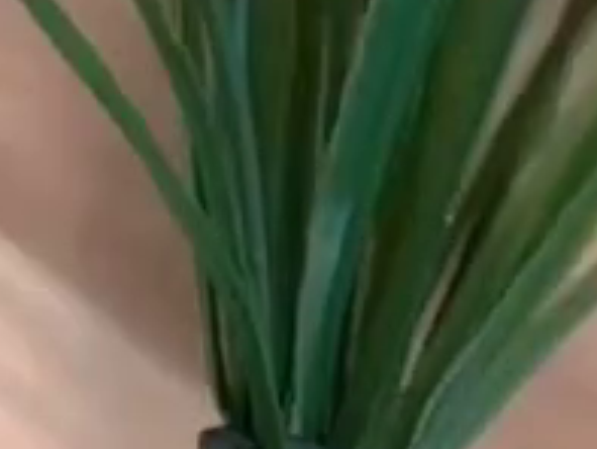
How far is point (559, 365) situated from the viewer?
12.2cm

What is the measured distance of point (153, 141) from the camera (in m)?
0.119

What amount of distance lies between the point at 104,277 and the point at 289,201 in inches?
1.23

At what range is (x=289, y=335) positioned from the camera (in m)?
0.114

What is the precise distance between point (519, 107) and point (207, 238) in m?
0.039

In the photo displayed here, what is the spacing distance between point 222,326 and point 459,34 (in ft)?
0.142

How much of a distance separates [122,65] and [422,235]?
0.040 metres

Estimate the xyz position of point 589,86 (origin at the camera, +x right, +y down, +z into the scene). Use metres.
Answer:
(0.030, -0.014, 0.109)

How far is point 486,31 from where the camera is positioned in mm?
107

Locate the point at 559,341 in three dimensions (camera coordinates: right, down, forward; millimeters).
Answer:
(31, 14, 121)

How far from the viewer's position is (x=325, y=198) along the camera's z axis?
0.365 feet

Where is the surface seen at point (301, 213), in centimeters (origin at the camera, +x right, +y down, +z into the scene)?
(0.0, -0.1, 11.2)

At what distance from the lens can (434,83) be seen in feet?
0.357

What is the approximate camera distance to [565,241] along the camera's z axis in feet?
0.376

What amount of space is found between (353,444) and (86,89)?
0.174 ft

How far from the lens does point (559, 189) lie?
112 mm

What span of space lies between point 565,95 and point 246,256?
0.127 ft

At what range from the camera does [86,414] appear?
5.47 inches
